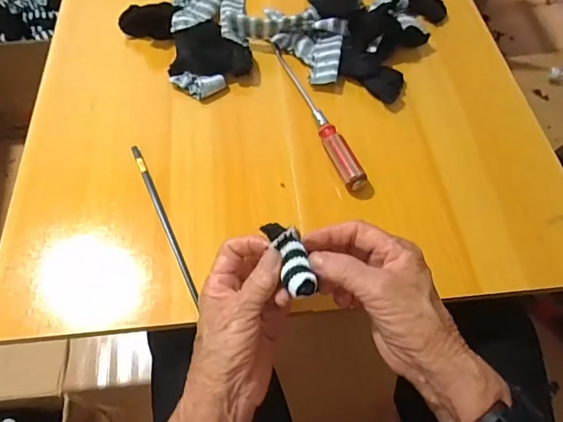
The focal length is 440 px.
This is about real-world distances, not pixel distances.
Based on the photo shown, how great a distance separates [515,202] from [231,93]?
34.5 cm

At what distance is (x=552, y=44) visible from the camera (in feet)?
4.304

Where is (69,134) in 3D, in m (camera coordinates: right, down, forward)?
(-0.245, -0.089, 0.505)

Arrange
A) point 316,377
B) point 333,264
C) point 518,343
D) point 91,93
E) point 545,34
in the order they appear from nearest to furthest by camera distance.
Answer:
point 333,264
point 518,343
point 91,93
point 316,377
point 545,34

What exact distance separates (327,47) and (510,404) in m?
0.441

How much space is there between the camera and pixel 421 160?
0.486 metres

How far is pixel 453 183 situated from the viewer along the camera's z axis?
46.9cm

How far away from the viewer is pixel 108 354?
0.861m

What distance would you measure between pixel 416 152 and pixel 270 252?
24.1 cm

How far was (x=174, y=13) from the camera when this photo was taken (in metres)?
0.569

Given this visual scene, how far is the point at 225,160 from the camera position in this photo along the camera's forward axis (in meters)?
0.479

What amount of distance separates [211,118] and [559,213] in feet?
1.277

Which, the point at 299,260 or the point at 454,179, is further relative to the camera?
the point at 454,179

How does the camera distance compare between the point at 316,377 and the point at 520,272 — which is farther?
the point at 316,377

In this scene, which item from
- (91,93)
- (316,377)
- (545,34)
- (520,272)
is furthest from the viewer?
(545,34)

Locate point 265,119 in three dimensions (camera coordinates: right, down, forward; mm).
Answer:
(-19, -108, 516)

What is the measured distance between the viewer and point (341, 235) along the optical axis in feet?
1.122

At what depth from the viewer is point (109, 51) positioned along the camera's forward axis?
58.4cm

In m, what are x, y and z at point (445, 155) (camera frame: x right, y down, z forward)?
(0.183, -0.062, 0.486)

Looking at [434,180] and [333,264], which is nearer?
[333,264]

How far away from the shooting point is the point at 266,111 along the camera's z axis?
20.58 inches

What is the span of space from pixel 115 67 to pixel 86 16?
0.370 ft

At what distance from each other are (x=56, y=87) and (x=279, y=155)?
0.294 m
